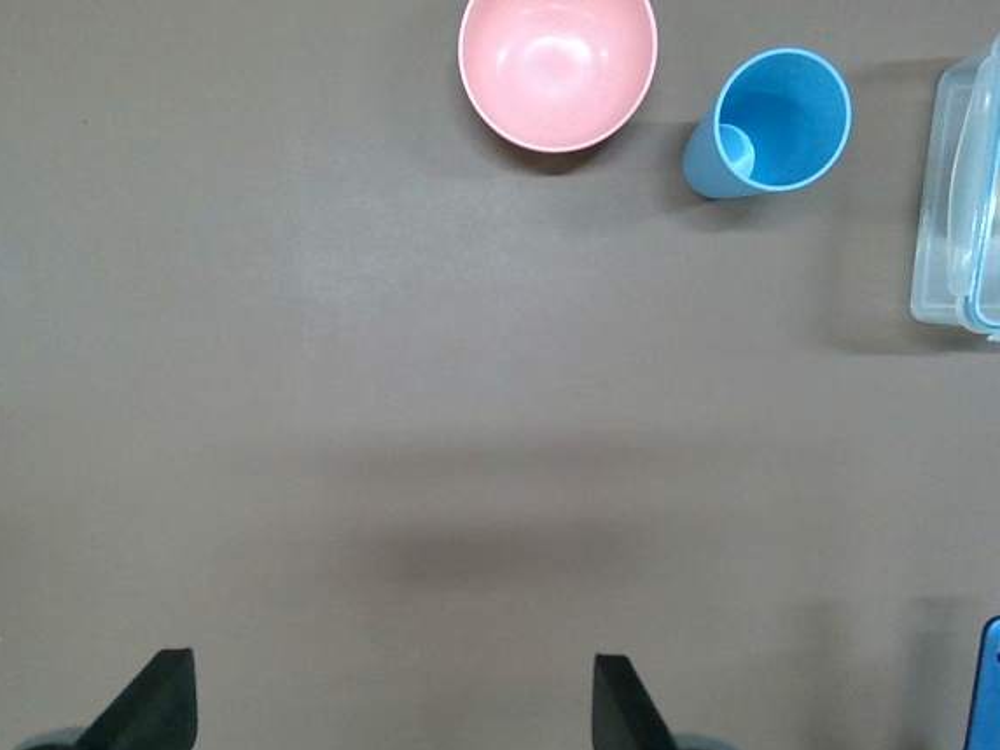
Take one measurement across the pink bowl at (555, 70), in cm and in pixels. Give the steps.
Physical size ~ 13.1 cm
Edges: (462, 76), (651, 76)
Size in the image = 651 - 462 = 189 px
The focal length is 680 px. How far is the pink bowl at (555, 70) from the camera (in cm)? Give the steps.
Depth = focal length * physical size / size in the image = 680 * 13.1 / 189 = 47.1 cm
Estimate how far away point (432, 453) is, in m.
0.55
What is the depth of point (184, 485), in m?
0.56
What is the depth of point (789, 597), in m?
0.56
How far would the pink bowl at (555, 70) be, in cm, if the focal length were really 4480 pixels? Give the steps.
Depth = focal length * physical size / size in the image = 4480 * 13.1 / 189 = 310.5 cm
